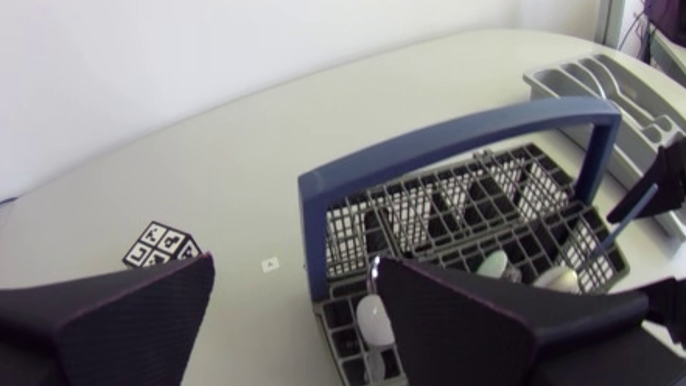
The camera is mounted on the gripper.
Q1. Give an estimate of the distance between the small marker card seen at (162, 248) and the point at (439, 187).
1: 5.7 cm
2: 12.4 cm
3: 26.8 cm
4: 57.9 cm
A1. 3

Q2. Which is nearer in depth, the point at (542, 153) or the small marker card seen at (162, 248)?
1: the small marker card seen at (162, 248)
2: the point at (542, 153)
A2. 2

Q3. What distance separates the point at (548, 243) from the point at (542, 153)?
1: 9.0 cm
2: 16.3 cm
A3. 1

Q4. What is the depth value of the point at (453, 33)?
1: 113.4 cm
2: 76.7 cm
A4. 2

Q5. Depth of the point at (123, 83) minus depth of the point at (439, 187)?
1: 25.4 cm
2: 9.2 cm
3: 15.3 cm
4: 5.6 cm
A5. 1

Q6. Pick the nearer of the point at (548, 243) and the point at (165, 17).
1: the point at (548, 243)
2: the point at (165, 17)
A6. 1

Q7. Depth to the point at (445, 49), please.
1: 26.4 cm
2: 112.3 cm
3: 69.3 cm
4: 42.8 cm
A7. 3

